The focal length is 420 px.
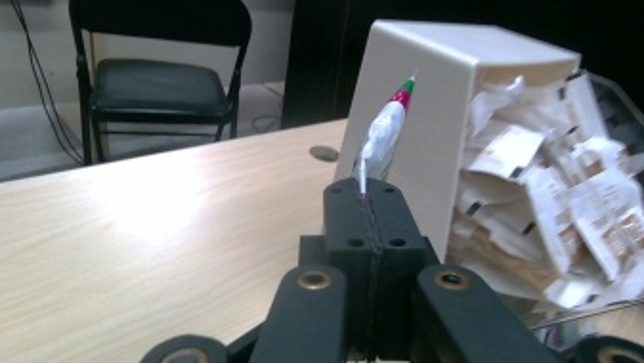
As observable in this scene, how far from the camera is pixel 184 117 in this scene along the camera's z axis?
1.175 meters

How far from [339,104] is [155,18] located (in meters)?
0.777

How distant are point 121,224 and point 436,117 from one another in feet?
1.094

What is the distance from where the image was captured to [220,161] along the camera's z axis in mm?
543

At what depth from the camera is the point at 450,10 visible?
4.129ft

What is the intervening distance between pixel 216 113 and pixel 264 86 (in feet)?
3.534

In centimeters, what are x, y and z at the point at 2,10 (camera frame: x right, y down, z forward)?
(-103.6, -55.5, 133.6)

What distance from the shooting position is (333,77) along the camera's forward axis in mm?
1629

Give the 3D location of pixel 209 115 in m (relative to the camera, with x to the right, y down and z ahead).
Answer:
(-0.328, -0.191, 1.204)

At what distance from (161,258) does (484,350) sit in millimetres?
371

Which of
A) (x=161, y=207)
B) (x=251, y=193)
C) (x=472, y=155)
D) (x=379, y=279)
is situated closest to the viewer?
(x=379, y=279)

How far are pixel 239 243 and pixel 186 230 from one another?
0.056 metres

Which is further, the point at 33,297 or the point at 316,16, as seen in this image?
the point at 316,16

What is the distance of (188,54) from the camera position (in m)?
1.775

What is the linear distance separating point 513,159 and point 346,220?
144 millimetres

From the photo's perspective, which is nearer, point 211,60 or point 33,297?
point 33,297

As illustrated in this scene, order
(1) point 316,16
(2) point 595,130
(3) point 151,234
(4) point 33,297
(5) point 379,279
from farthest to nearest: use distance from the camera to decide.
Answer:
(1) point 316,16 > (3) point 151,234 > (4) point 33,297 > (2) point 595,130 > (5) point 379,279

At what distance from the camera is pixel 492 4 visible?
1157mm

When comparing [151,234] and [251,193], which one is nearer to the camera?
[151,234]

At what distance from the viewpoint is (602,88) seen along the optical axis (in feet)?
0.877

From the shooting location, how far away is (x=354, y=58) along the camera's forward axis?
157.5 centimetres

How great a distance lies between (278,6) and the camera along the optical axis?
2.000m

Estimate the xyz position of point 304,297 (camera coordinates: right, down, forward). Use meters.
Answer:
(-0.003, 0.019, 0.067)
